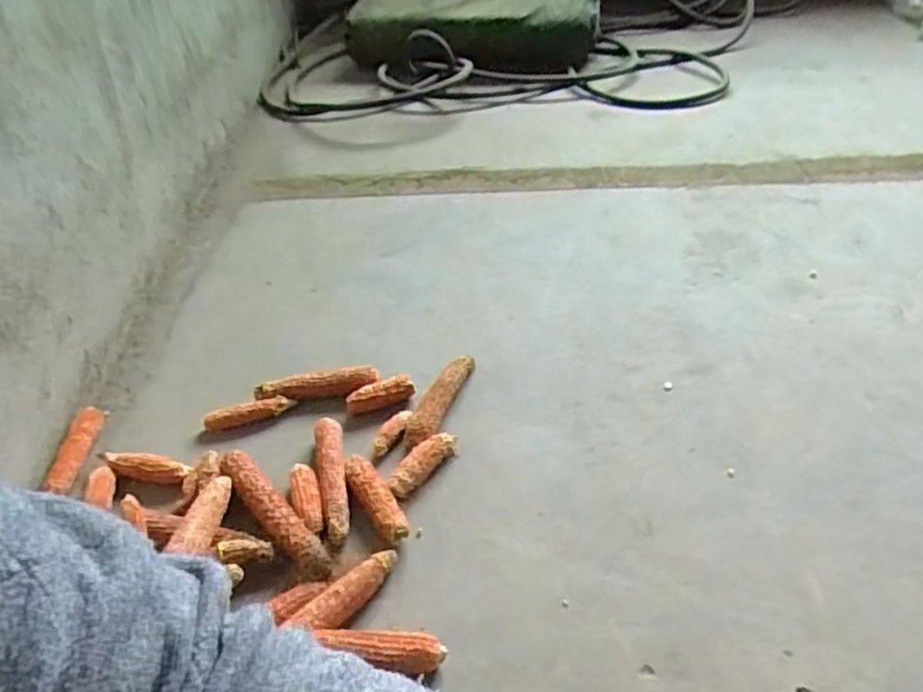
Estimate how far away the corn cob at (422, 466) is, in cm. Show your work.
Edges: (391, 491), (452, 434)
Real span ≈ 11.1 cm
Span in pixels = √((452 - 391)² + (491 - 434)²) = 83 px
Focal length ≈ 670 px
Distance from the camera = focal length · real span / span in pixels = 670 · 11.1 / 83 = 89.6 cm
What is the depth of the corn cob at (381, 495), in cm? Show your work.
Edges: (348, 457), (402, 540)
Real span ≈ 12.6 cm
Span in pixels = √((402 - 348)² + (540 - 457)²) = 99 px
Distance from the camera = focal length · real span / span in pixels = 670 · 12.6 / 99 = 85.3 cm
